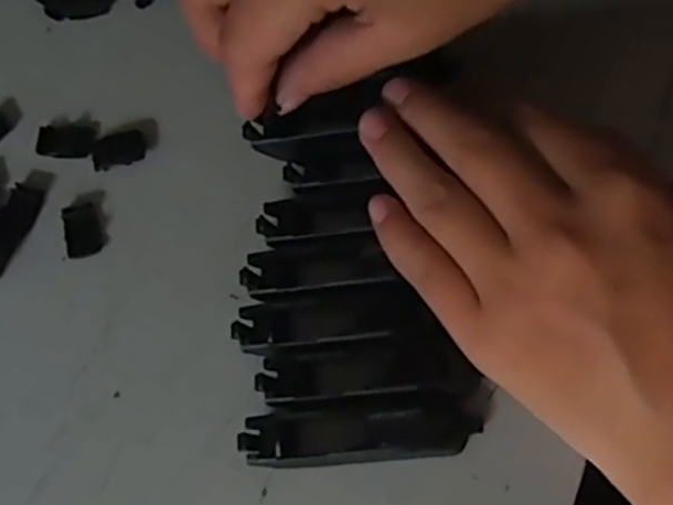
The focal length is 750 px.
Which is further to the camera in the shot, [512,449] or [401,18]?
[512,449]

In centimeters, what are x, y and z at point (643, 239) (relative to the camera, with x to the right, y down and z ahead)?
(8.2, -0.3, 20.3)

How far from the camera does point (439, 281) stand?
0.739 feet

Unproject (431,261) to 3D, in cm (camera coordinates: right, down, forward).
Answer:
(2.9, 0.3, 22.7)

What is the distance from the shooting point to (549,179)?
21.3 centimetres

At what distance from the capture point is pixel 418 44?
0.22m

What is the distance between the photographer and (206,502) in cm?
24.2

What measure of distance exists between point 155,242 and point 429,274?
10.7cm

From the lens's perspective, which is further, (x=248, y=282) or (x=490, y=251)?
(x=248, y=282)

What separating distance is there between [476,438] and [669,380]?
0.199 ft

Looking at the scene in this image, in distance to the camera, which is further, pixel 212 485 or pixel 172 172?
pixel 172 172

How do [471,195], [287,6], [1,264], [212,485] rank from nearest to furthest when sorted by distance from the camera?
[287,6]
[471,195]
[212,485]
[1,264]

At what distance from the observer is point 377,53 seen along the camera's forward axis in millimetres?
229

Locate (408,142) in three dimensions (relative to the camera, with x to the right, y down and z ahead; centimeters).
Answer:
(2.3, -3.5, 24.3)

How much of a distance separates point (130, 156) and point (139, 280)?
48 mm

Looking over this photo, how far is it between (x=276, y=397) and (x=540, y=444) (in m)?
0.09

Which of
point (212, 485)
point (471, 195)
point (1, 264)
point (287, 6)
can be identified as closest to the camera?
point (287, 6)

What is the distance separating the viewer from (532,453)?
239 mm

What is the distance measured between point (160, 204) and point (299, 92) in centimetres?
7.1

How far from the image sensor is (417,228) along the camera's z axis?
0.23 metres

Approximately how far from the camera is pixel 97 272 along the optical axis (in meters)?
0.27

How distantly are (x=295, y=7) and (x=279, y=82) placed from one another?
44mm

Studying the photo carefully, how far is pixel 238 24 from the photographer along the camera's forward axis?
212 millimetres
